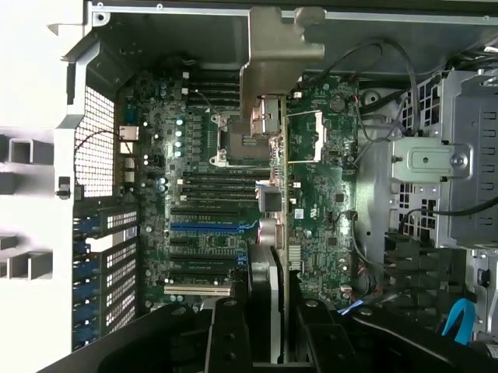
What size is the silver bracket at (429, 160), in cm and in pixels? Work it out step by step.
True size ≈ 8.9 cm
Opposite edges: (391, 160), (470, 160)
Size in pixels = 470 - 391 = 79 px
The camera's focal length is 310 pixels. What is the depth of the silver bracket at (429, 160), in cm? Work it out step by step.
Distance = focal length * true size / size in pixels = 310 * 8.9 / 79 = 34.9 cm
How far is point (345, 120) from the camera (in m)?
0.41
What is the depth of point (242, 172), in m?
0.40
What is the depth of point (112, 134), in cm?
36.3
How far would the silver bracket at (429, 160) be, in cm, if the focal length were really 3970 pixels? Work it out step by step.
Distance = focal length * true size / size in pixels = 3970 * 8.9 / 79 = 447.3 cm
